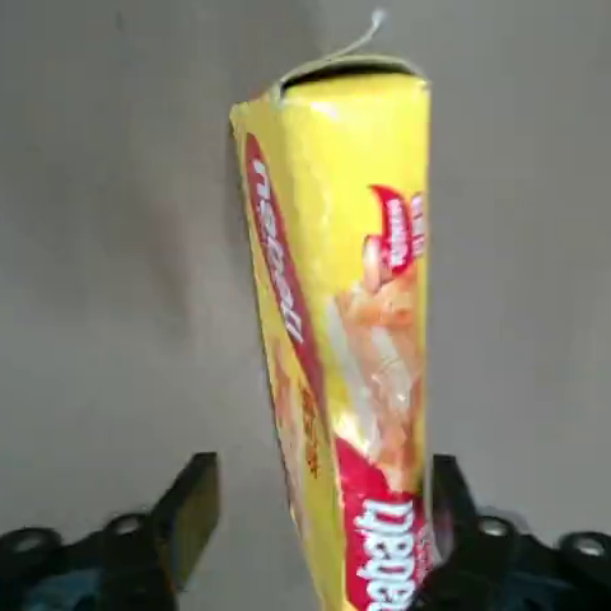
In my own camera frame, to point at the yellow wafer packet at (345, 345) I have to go up.
